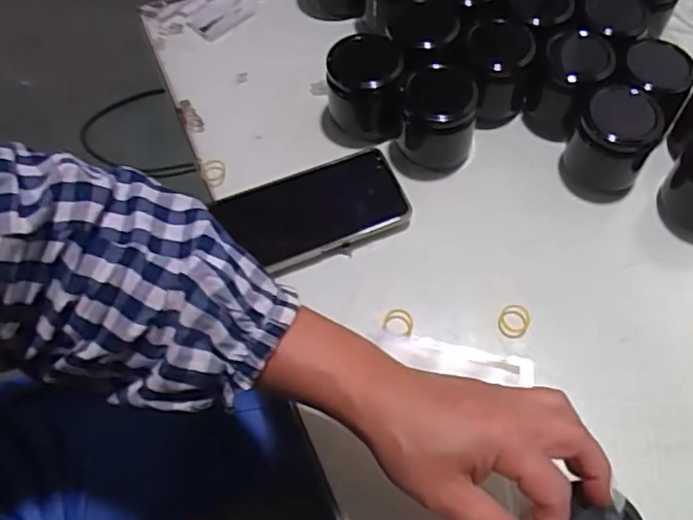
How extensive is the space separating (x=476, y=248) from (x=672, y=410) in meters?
0.191

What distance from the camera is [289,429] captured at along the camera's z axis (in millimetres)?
596

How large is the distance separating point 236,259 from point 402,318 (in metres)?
0.184

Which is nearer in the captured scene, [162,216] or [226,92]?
[162,216]

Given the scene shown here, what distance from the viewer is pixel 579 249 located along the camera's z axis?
513 millimetres

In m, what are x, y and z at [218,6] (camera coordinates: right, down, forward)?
(-0.132, -0.267, 0.668)

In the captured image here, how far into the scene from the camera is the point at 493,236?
0.523m

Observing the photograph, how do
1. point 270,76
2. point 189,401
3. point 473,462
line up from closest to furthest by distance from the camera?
point 473,462 → point 189,401 → point 270,76

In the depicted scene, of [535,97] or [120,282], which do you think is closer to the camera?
[120,282]

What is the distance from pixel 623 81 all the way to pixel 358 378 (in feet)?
1.145

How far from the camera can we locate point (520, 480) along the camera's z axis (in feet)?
1.001

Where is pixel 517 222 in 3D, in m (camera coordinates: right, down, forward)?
(0.147, -0.032, 0.527)

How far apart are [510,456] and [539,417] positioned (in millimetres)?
38

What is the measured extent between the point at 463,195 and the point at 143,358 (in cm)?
30.8

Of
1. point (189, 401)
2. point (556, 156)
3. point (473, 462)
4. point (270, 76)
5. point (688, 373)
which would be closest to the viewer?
point (473, 462)

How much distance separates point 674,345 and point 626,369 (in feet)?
0.146

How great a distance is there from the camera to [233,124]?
1.957ft

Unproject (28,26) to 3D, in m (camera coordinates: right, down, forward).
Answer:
(-0.793, -0.591, 1.659)

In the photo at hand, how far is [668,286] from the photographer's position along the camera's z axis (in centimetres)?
49.0

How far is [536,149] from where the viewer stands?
1.834ft

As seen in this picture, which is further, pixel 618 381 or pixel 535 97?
pixel 535 97

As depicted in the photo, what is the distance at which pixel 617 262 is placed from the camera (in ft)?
1.655

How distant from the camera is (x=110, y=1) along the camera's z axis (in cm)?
176.0
